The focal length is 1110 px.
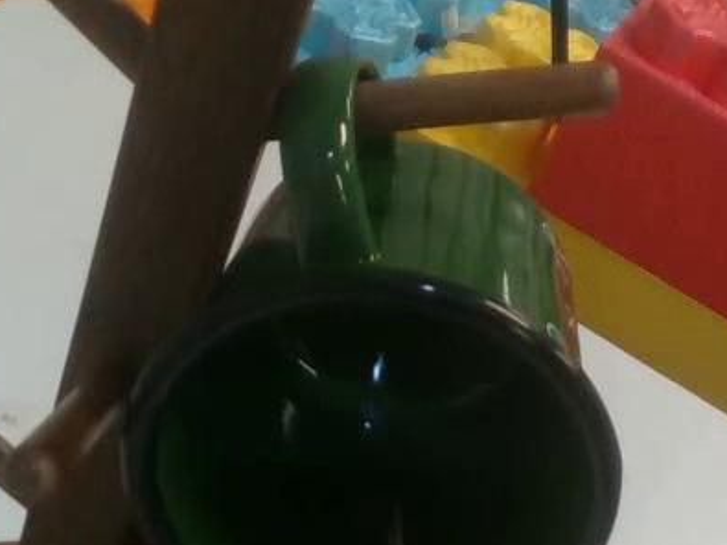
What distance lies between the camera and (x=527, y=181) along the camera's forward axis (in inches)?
37.07

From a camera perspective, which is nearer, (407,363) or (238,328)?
(238,328)

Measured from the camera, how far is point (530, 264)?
215 millimetres

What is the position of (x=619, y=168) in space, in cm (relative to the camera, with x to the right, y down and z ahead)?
(20.2, -8.3, 87.1)

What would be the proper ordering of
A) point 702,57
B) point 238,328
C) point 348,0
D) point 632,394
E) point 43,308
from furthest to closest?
1. point 348,0
2. point 702,57
3. point 632,394
4. point 43,308
5. point 238,328

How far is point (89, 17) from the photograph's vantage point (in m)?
0.201

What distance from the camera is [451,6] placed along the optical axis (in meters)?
1.081

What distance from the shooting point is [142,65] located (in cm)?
19.8

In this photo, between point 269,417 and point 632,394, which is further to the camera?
point 632,394

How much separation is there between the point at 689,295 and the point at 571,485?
0.719 m

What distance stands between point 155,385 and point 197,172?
0.039 metres

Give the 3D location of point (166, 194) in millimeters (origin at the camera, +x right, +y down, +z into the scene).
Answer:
(-36, -14, 208)

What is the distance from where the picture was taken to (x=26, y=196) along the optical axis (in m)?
0.576

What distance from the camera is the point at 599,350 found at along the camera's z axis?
0.637 meters

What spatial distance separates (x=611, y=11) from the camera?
3.953 ft

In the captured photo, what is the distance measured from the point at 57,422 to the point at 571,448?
9.1cm

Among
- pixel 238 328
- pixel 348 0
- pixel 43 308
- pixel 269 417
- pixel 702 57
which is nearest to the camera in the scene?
pixel 238 328

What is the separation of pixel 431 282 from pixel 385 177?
3.6 cm

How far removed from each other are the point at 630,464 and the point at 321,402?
36.2 cm

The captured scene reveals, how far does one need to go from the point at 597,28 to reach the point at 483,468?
998mm

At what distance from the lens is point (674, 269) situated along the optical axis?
2.913ft

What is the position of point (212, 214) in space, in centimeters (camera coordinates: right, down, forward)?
(-2.8, -1.1, 21.0)

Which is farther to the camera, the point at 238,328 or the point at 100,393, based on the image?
the point at 100,393
